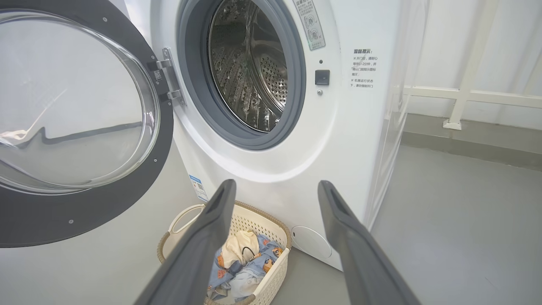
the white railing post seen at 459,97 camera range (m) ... 0.88
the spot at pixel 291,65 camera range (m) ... 0.33
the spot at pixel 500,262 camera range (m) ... 0.49
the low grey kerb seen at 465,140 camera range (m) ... 0.85
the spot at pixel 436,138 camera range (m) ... 0.91
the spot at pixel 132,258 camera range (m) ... 0.64
